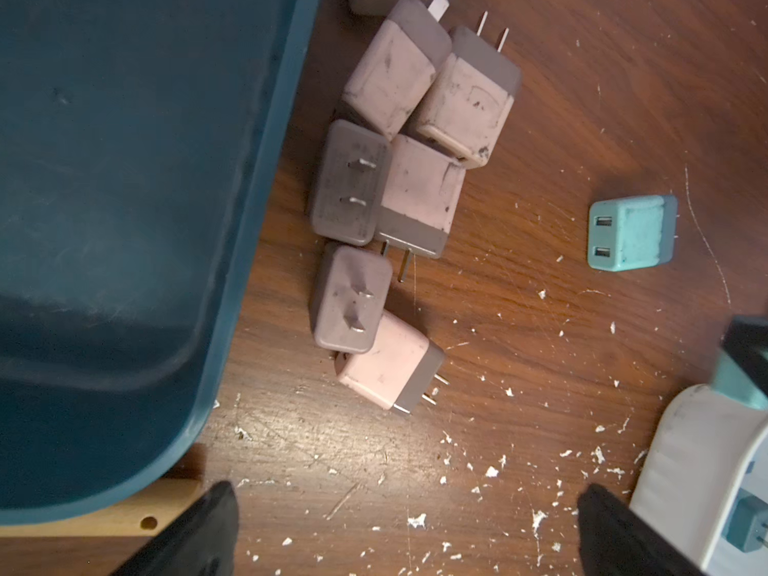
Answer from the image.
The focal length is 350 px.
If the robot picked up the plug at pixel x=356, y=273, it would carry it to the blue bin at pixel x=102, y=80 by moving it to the left in the frame.
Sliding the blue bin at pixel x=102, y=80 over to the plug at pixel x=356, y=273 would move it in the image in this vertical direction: down.
